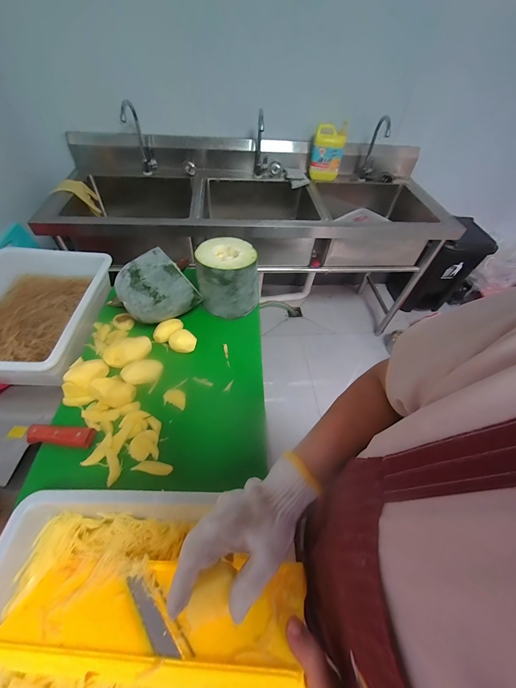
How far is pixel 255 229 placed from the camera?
1.133 meters

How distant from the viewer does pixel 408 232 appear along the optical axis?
4.120 feet

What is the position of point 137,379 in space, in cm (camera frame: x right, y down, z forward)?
(-24.8, 7.2, 55.3)

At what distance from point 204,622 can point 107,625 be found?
0.357ft

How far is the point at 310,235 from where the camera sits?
1.168 meters

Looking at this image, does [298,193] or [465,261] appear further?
[465,261]

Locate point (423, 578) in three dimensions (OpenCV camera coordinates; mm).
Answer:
(100, 141, 162)

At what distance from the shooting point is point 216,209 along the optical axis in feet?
5.029

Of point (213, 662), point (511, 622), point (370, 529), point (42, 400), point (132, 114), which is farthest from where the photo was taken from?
point (132, 114)

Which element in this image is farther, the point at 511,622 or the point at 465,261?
the point at 465,261

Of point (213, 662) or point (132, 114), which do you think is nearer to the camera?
point (213, 662)

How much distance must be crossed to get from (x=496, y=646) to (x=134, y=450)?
1.592ft

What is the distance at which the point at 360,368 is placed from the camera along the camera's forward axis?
193.6 centimetres

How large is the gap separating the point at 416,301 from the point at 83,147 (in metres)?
2.317

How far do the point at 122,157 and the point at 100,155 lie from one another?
0.104 meters

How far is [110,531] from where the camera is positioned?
15.01 inches

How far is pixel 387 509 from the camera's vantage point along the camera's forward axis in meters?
0.193

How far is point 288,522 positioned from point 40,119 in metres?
2.383

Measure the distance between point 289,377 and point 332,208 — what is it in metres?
1.234

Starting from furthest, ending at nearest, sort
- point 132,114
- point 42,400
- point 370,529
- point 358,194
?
1. point 358,194
2. point 132,114
3. point 42,400
4. point 370,529

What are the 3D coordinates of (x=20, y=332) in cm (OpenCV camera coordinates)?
(-54.7, -2.7, 61.9)

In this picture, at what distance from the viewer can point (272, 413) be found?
1.830m

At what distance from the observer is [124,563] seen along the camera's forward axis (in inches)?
13.68
